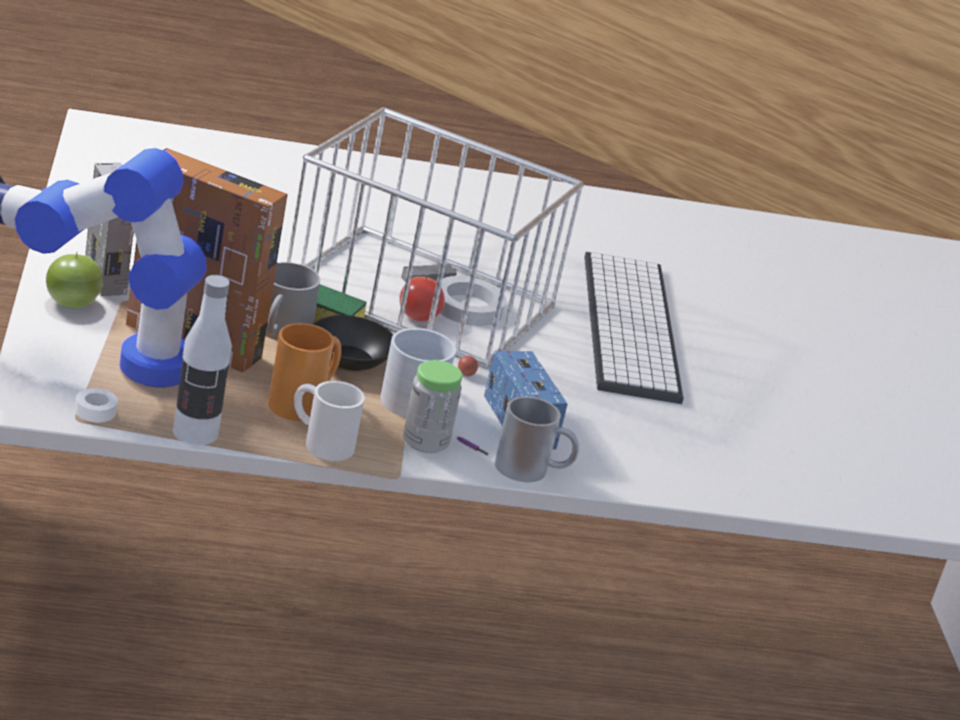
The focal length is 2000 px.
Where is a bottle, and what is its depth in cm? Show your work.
Position in the image: (204, 369)
Edge pixels: (183, 356), (228, 363)
Size in the image = sqrt((228 - 183)^2 + (363 - 356)^2) = 46 px
Actual size: about 5.8 cm
Depth = focal length * actual size / size in the image = 2000 * 5.8 / 46 = 252.2 cm
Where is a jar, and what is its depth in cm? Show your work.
Position in the image: (433, 406)
Edge pixels: (423, 451), (442, 361)
Size in the image = sqrt((442 - 423)^2 + (451 - 361)^2) = 92 px
Actual size: about 12.5 cm
Depth = focal length * actual size / size in the image = 2000 * 12.5 / 92 = 271.7 cm
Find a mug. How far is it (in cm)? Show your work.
Position in the image: (301, 366)
Edge pixels: (274, 368), (331, 377)
Size in the image = sqrt((331 - 274)^2 + (377 - 368)^2) = 58 px
Actual size: about 7.9 cm
Depth = focal length * actual size / size in the image = 2000 * 7.9 / 58 = 272.4 cm
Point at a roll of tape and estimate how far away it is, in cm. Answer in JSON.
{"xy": [479, 292], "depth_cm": 312.8}
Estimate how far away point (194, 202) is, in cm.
272.3
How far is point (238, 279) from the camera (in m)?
2.744
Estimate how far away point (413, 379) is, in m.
2.754
